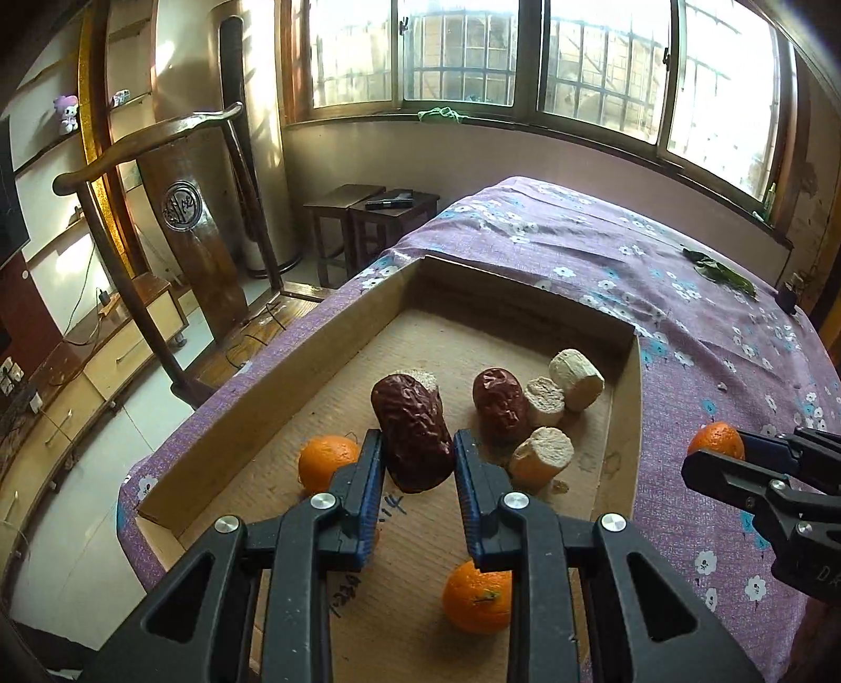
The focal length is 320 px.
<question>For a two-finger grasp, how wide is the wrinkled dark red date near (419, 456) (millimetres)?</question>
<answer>22 millimetres wide.</answer>
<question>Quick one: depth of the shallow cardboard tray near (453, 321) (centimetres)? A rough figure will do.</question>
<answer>Estimated at 27 centimetres.</answer>
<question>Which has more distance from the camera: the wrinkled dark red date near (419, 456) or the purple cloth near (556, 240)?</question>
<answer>Farther: the purple cloth</answer>
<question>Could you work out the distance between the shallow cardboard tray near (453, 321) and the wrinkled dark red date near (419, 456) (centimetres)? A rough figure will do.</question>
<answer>Roughly 18 centimetres in a straight line.</answer>
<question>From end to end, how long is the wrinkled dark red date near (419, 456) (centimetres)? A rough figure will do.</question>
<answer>Maybe 4 centimetres.</answer>
